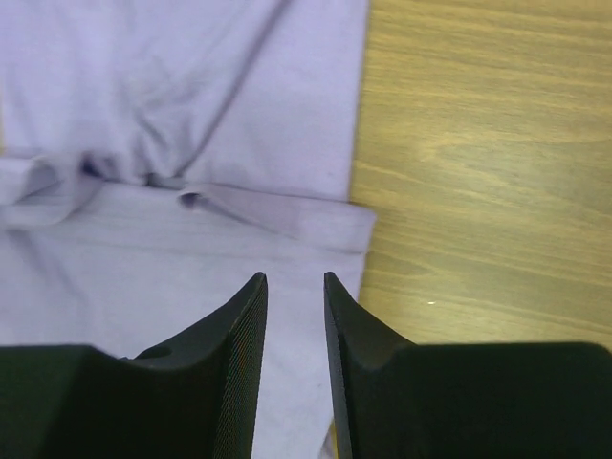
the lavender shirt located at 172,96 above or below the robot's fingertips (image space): Above.
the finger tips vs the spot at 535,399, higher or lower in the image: Higher.
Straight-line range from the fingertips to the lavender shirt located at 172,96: 14.7 centimeters.
